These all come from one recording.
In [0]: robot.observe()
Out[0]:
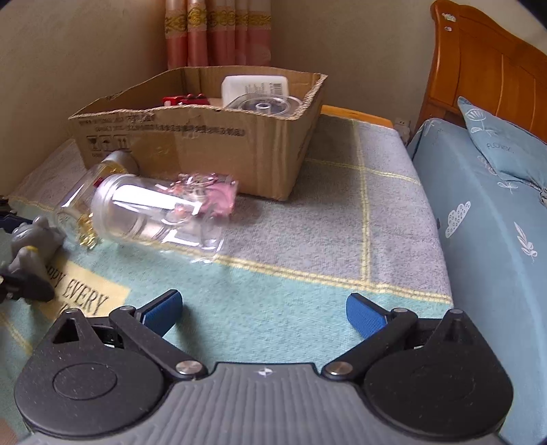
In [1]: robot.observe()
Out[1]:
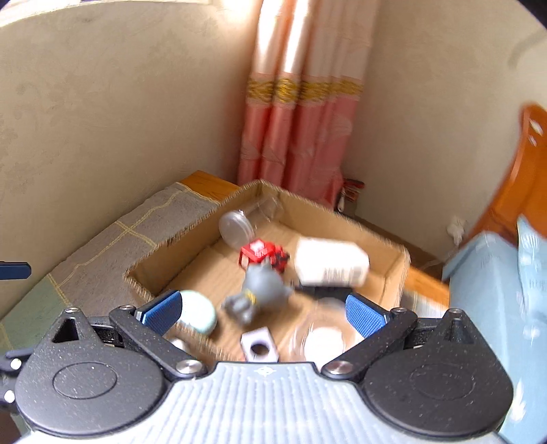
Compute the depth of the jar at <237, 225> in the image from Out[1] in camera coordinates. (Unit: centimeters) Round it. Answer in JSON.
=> {"value_cm": 33}
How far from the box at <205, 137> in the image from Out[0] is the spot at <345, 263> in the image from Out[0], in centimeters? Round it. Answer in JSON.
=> {"value_cm": 14}
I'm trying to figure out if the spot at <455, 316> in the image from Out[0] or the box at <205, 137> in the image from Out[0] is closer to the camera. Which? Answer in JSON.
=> {"value": "spot at <455, 316> in the image from Out[0]"}
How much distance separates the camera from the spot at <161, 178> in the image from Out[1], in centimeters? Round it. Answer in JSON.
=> {"value_cm": 46}
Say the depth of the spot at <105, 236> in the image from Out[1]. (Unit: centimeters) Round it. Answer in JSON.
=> {"value_cm": 36}
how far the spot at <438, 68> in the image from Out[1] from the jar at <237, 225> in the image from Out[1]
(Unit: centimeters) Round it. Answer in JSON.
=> {"value_cm": 107}
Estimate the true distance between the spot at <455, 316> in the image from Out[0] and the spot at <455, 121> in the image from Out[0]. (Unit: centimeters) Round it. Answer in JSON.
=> {"value_cm": 117}
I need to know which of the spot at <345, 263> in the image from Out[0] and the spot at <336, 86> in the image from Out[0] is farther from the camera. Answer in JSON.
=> {"value": "spot at <336, 86> in the image from Out[0]"}
